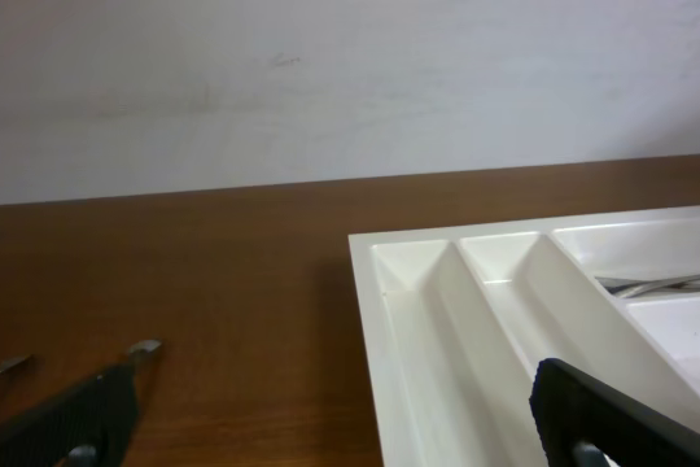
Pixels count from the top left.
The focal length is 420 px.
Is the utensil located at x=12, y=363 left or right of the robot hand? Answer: left
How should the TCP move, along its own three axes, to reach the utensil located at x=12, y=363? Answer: 26.1 cm left, 16.8 cm down, 18.3 cm forward
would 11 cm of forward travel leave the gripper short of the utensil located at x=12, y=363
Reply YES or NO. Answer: YES
